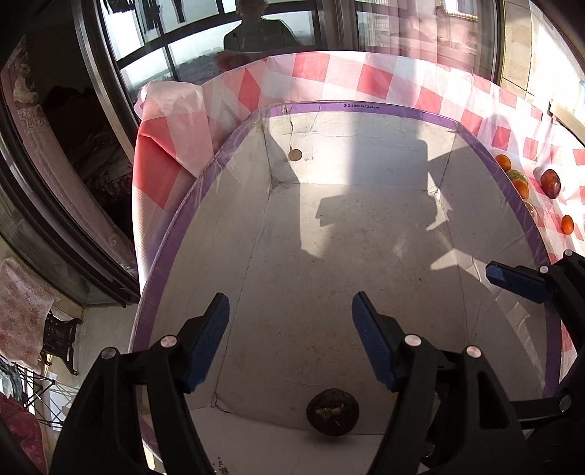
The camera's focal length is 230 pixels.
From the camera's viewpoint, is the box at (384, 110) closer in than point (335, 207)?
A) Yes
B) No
A
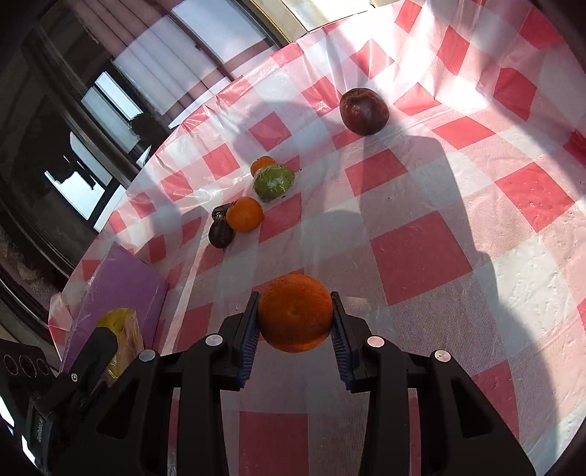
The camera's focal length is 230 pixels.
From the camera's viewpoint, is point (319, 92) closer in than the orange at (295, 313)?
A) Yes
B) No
B
